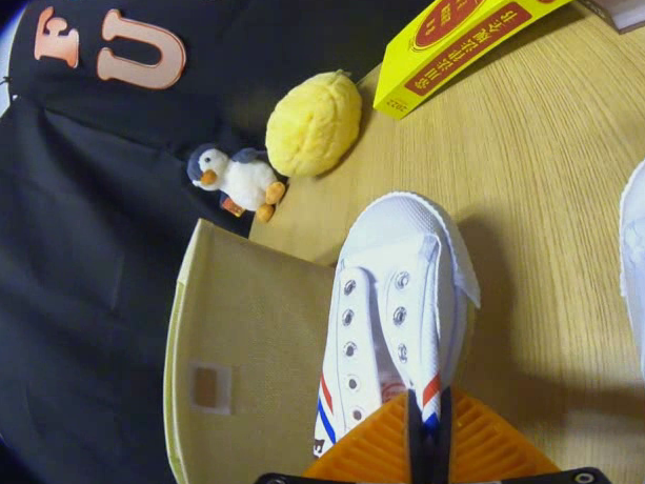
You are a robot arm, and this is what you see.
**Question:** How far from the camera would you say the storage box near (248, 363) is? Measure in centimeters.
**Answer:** 22 centimeters.

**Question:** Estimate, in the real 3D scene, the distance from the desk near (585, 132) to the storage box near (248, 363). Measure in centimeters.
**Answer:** 29 centimeters.

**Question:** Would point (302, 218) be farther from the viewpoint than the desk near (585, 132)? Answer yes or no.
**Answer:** Yes.

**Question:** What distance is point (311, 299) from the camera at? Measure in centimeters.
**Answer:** 27 centimeters.

